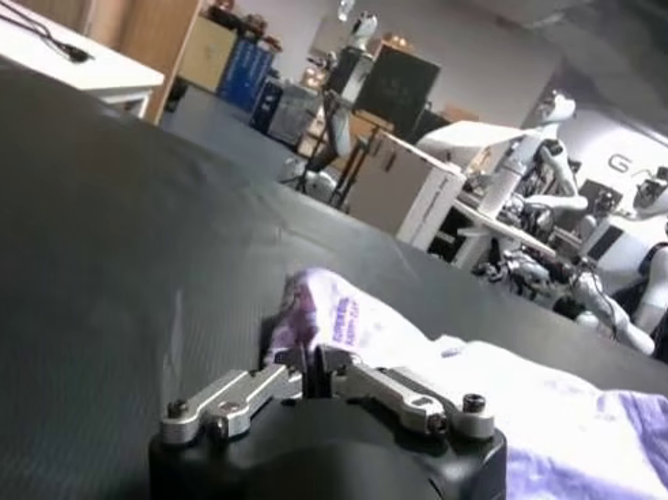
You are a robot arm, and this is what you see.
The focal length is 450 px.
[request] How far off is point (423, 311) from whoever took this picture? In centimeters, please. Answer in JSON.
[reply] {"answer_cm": 43.2}
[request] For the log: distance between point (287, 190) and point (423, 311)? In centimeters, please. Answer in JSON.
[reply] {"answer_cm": 24.7}
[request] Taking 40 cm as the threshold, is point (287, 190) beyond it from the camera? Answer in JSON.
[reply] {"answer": true}
